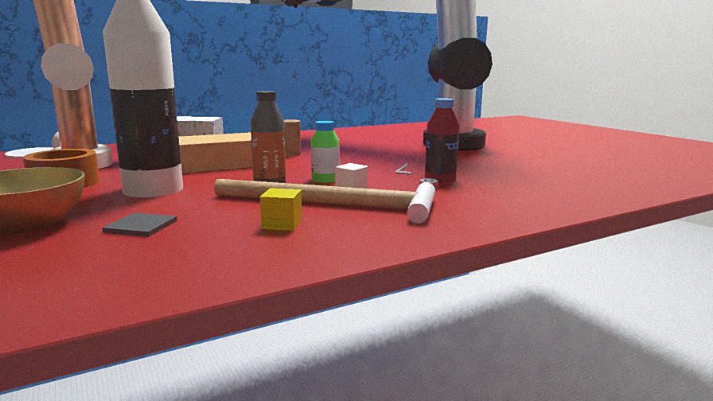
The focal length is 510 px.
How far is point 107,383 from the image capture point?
1.44 metres

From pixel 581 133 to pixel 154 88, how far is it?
1.13 m

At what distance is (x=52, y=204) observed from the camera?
0.59 metres

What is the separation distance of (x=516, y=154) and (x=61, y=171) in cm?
84.5

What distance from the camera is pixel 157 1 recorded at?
1345mm

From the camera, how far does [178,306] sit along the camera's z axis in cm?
43.4

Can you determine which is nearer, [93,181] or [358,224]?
[358,224]

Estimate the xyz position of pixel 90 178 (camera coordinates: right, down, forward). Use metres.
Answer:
(-0.422, -0.035, 0.815)

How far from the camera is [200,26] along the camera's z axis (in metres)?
1.41

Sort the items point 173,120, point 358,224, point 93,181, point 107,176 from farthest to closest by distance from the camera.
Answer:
point 107,176 → point 93,181 → point 173,120 → point 358,224

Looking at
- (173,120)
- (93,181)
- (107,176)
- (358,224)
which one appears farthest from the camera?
(107,176)

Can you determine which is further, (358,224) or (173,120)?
(173,120)

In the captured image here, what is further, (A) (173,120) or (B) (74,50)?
(B) (74,50)

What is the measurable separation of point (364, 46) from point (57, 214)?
4.071ft

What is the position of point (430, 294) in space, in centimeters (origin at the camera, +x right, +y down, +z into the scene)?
(28.4, 36.4, 198.9)

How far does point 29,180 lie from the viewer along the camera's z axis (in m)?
0.68

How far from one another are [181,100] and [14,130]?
0.40 meters

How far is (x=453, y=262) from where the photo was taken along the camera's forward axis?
0.56m

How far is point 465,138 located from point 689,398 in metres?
0.99

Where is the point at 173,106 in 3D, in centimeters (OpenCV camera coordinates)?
(-27.0, -14.0, 76.1)

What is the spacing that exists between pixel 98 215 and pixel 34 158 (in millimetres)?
205

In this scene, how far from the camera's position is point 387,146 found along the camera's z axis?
1180 mm

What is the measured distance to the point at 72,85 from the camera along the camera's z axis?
87.2 centimetres
